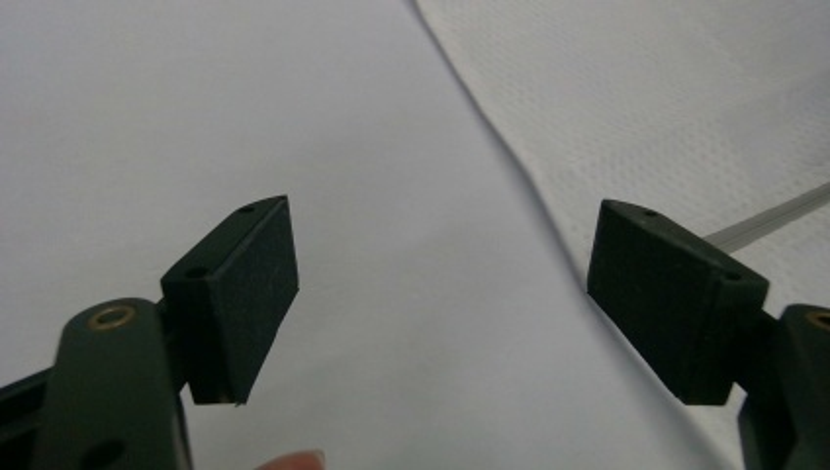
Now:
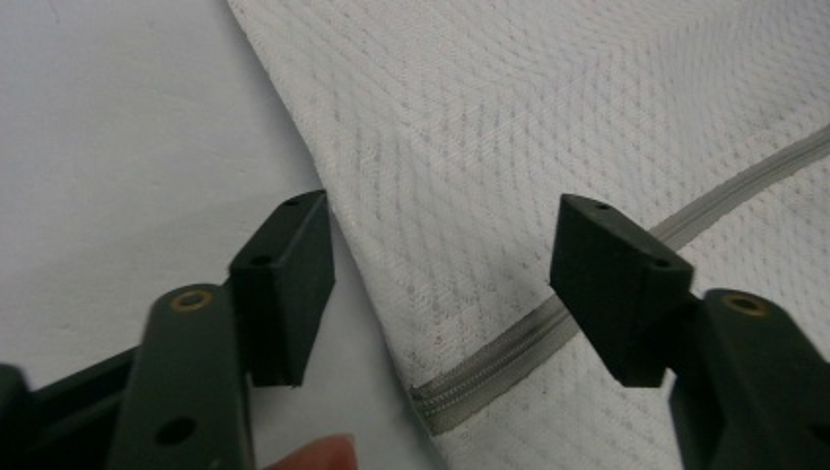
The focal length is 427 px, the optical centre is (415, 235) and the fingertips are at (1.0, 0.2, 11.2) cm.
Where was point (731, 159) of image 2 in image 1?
[793, 186]
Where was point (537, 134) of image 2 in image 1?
[638, 173]
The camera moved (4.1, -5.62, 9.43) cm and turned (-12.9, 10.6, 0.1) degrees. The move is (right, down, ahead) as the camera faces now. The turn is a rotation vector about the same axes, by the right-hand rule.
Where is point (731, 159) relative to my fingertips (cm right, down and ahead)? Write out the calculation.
Same point in image 1: (793, 186)
Lens distortion: small
Without the rotation = (793, 186) rotated by (12.9, -10.6, -0.1) degrees = (684, 97)
Disparity in y = 97 - 159 = -62 px
Pixels from centre = 97 - 235 = -138 px
Depth = (focal length * move down - pixels from centre * move ahead) / disparity = (427 * (-5.62) - (-138) * 9.43) / (-62) = (-2399.74 - (-1301.34)) / (-62) = -1098.4 / (-62) = 17.7 cm
Right of the camera ≈ 13.3 cm
Down from the camera ≈ -3.2 cm
From the fingertips = (right, down, depth) - fingertips = (13.3, -3.2, 17.7) - (1.0, 0.2, 11.2) = (12.3, -3.4, 6.5) cm
Is that point where the fingertips would close? no
